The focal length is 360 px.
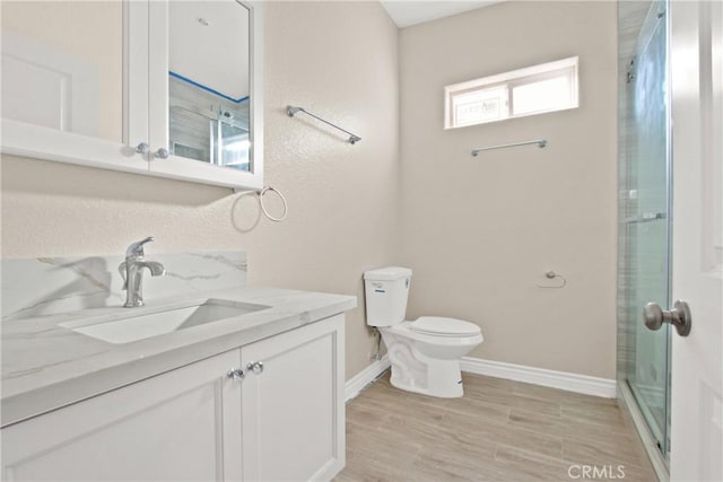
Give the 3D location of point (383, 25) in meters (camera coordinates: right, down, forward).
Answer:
(0.17, -1.64, 2.71)

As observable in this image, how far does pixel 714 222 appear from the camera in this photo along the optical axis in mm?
564

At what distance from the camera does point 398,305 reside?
246 cm

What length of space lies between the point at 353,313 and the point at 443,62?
2056 millimetres

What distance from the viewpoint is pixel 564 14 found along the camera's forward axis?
239 centimetres

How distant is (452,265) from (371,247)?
27.0 inches

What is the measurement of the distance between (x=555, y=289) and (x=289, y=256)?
5.94ft

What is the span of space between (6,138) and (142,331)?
0.59 meters

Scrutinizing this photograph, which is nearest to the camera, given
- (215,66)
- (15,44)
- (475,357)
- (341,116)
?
(15,44)

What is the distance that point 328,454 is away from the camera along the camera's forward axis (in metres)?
1.30

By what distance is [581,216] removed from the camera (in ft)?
7.70

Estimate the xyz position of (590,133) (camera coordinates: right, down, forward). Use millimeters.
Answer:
(1484, -696, 2316)

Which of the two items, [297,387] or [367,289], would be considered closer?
[297,387]

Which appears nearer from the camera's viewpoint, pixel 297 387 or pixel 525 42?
pixel 297 387

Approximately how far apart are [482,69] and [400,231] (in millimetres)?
1376

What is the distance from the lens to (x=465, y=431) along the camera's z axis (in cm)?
184

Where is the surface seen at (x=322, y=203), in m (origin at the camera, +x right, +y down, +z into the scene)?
(-0.22, -0.21, 2.05)

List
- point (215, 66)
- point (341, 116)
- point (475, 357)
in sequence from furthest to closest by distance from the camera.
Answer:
point (475, 357) > point (341, 116) > point (215, 66)

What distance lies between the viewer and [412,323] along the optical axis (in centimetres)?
241

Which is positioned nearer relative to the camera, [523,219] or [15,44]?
[15,44]

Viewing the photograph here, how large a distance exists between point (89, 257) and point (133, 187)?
259 millimetres

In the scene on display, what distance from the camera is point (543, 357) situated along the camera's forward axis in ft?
8.07

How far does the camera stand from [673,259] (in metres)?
0.73
